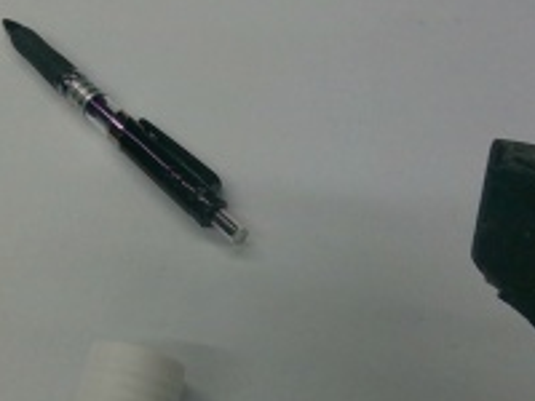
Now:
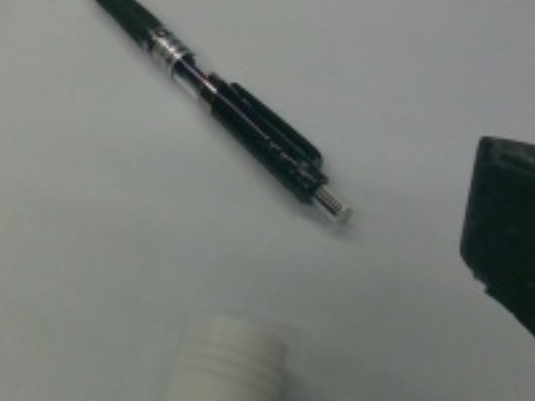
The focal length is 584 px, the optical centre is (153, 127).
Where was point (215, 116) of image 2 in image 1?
[123, 151]
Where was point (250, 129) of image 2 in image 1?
[153, 162]
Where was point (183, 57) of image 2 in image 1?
[93, 98]
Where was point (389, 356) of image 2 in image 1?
[285, 365]
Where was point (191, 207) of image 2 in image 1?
[104, 240]
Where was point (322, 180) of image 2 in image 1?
[219, 204]
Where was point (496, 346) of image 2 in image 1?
[380, 345]
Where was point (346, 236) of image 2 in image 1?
[246, 255]
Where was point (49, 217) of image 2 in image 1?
out of view
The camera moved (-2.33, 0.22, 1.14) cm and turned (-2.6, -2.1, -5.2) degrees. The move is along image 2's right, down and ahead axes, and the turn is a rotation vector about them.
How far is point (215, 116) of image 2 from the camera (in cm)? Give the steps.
Match in image 1: (123, 151)
Lens distortion: small
Without the rotation = (123, 151) rotated by (2.6, 2.1, 5.2) degrees = (144, 123)
Parallax in x = 144 - 215 = -71 px
Pixels from centre = 144 - 153 = -9 px
Depth = (focal length * move right - pixels from centre * move ahead) / parallax = (584 * (-2.33) - (-9) * 1.14) / (-71) = (-1360.72 - (-10.26)) / (-71) = -1350.46 / (-71) = 19.0 cm
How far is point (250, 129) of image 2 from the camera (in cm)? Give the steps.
Match in image 1: (153, 162)
Lens distortion: small
Without the rotation = (153, 162) rotated by (2.6, 2.1, 5.2) degrees = (172, 136)
Parallax in x = 172 - 250 = -78 px
Pixels from centre = 172 - 153 = 19 px
Depth = (focal length * move right - pixels from centre * move ahead) / parallax = (584 * (-2.33) - 19 * 1.14) / (-78) = (-1360.72 - 21.66) / (-78) = -1382.38 / (-78) = 17.7 cm
